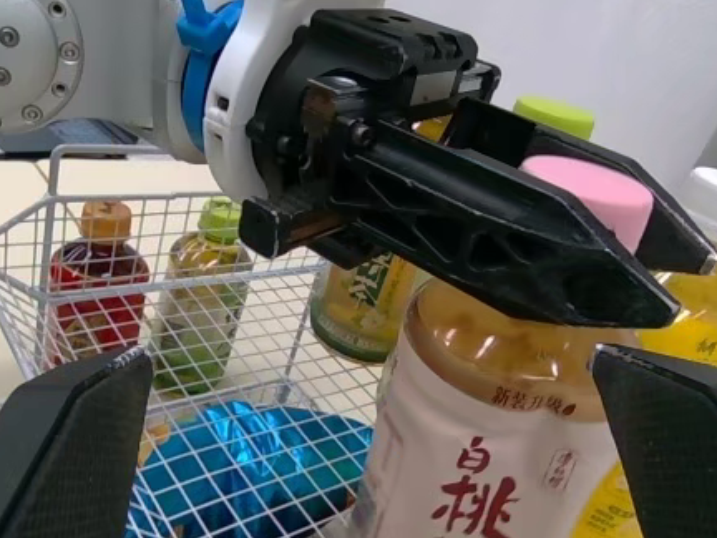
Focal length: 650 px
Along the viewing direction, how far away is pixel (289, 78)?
16.4 cm.
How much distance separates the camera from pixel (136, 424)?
9.1 cm.
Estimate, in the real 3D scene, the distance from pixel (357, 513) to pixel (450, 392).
6.6 cm.
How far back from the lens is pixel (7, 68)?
18.9 cm.
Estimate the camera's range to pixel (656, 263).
16.1 cm.
